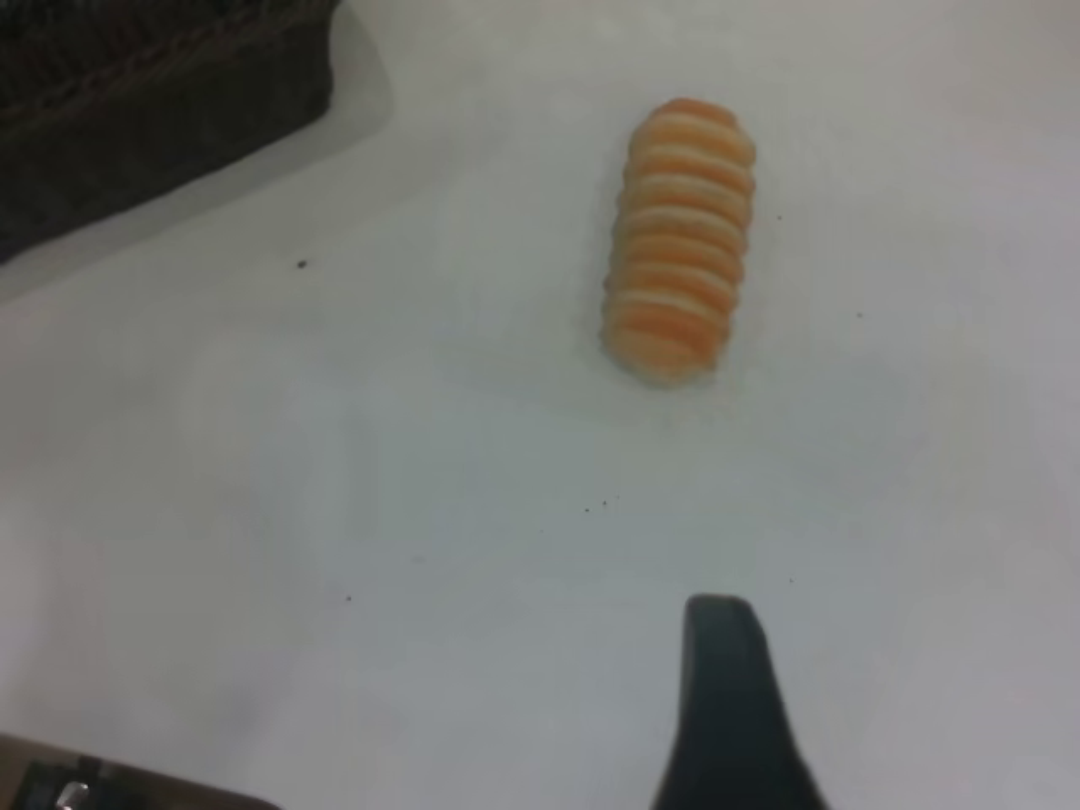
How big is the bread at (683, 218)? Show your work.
True span ≈ 14.2 cm
Edge pixels: (658, 382), (702, 102)
Span in the image = √((702 − 658)² + (382 − 102)²) = 283 px
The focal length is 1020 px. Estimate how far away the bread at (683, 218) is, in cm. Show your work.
Depth = focal length × true span ÷ span in the image = 1020 × 14.2 ÷ 283 = 51.2 cm
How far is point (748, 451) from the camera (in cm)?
47.6
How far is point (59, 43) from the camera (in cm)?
42.5
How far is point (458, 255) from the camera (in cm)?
52.3
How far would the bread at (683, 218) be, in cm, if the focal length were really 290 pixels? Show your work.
Depth = focal length × true span ÷ span in the image = 290 × 14.2 ÷ 283 = 14.6 cm
